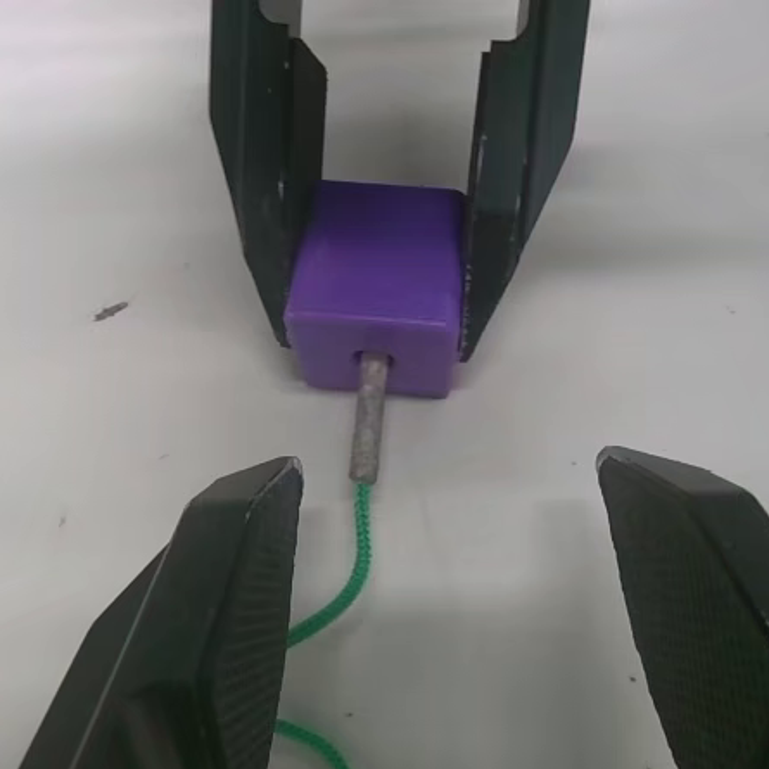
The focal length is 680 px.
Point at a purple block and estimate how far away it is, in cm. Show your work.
Position in the image: (377, 285)
Edge pixels: (293, 281), (460, 294)
Size in the image = √((460 − 293)² + (294 − 281)²) = 168 px
Actual size ≈ 2.8 cm
Depth = focal length × actual size ÷ size in the image = 680 × 2.8 ÷ 168 = 11.3 cm
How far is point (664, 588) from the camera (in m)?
0.078
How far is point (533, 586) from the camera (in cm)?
11.7
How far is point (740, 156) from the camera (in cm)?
15.4
